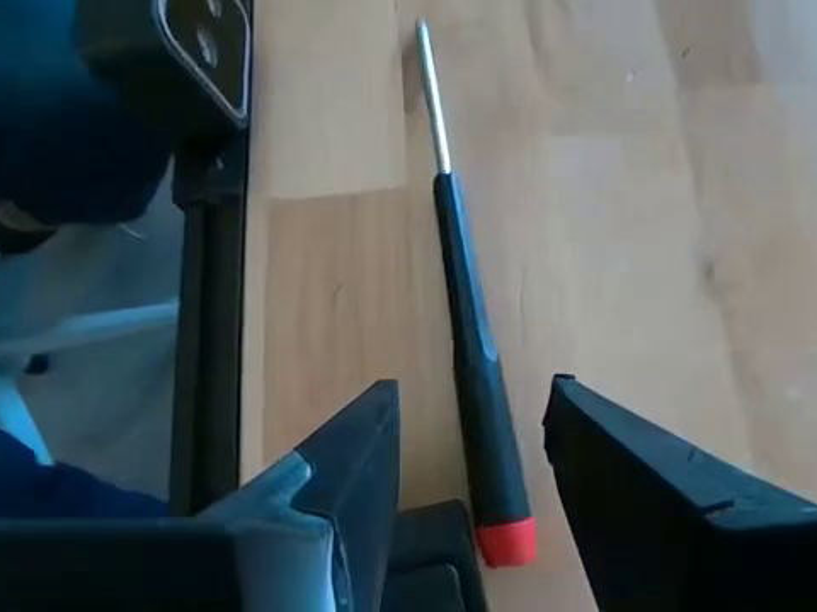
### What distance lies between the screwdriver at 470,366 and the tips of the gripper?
0.041 meters

